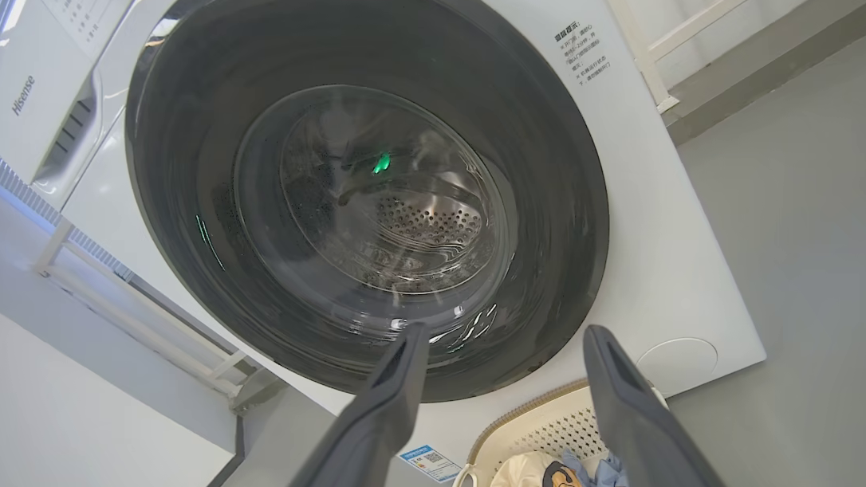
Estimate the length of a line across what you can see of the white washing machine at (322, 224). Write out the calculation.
Actual size ~ 66.8 cm
Edge pixels: (75, 224), (708, 224)
Apparent size = 708 - 75 = 633 px
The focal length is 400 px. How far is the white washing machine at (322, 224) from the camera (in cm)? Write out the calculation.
Depth = focal length * actual size / apparent size = 400 * 66.8 / 633 = 42.2 cm
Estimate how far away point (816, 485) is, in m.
0.396
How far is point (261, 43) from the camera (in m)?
0.303
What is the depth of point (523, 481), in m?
0.473
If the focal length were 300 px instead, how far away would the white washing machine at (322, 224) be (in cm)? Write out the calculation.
Depth = focal length * actual size / apparent size = 300 * 66.8 / 633 = 31.7 cm
